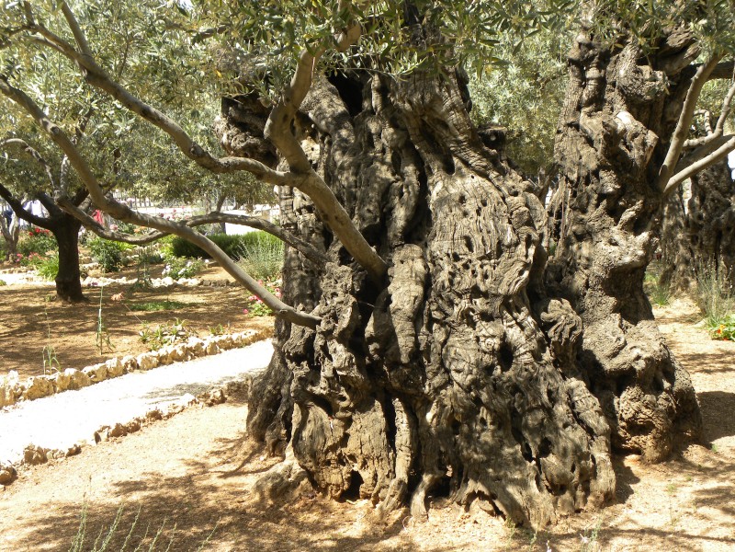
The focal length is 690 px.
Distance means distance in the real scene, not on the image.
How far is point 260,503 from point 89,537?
1.08 m

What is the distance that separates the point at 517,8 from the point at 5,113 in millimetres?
7620

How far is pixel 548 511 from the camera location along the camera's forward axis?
13.5ft

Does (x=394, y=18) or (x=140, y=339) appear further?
(x=140, y=339)

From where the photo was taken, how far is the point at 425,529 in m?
4.20

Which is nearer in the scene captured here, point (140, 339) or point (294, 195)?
point (294, 195)

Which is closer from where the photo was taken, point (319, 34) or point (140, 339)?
point (319, 34)

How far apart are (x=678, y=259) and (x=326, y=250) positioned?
8.21 m

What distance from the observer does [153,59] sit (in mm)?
4977

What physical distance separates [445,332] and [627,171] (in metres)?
2.11

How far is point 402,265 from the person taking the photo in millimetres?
4789

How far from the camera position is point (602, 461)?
4.38 metres

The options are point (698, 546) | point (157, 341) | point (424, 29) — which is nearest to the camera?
point (698, 546)

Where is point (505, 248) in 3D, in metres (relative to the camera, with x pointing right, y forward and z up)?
(0.93, 4.60, 0.18)

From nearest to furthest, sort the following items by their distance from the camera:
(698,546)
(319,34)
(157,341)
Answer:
(319,34), (698,546), (157,341)

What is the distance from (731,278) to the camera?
419 inches

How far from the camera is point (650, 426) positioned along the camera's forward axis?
5.02 m

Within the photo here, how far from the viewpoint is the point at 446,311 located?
4543 mm

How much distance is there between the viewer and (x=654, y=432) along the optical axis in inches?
197

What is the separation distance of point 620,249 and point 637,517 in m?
2.02

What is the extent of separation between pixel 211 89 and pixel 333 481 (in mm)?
3020

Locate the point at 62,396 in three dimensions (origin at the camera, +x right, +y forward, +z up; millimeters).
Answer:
(-3347, 7531, -1318)

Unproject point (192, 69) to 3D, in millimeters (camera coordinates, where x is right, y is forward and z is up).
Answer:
(-1267, 4961, 1493)
